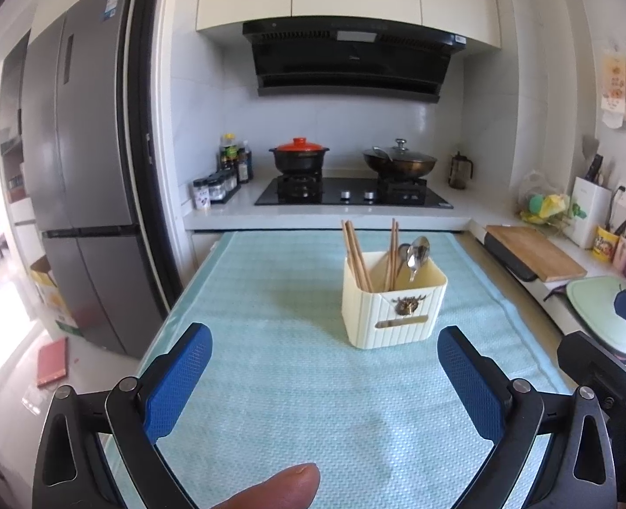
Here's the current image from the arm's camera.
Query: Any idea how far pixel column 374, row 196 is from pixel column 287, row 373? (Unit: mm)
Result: around 792mm
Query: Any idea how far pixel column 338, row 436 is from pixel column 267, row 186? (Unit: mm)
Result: around 1064mm
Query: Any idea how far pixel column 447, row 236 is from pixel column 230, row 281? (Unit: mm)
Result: around 687mm
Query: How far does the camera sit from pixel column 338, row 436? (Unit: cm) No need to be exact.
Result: around 30cm
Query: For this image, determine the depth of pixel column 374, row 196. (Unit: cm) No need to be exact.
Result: around 102cm
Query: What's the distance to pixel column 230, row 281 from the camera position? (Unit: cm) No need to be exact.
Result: around 63cm
